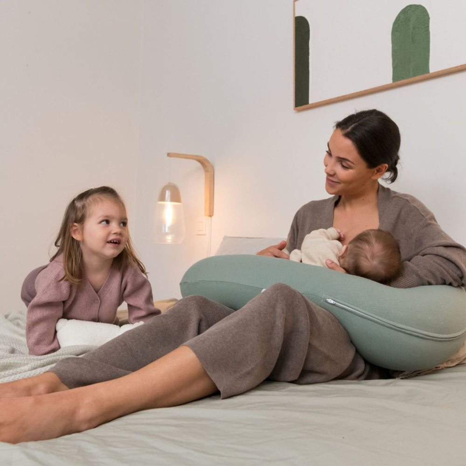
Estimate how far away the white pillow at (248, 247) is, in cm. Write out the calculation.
Opposite edges: (219, 244), (279, 243)
Real span ≈ 27.2 cm
Span in the image = √((279 − 219)² + (244 − 243)²) = 60 px
Focal length ≈ 540 px
Distance = focal length × real span / span in the image = 540 × 27.2 / 60 = 244.8 cm
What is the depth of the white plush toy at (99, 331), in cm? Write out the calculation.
Opposite edges: (56, 323), (143, 323)
Real span ≈ 26.1 cm
Span in the image = 143 − 56 = 87 px
Distance = focal length × real span / span in the image = 540 × 26.1 / 87 = 162.0 cm
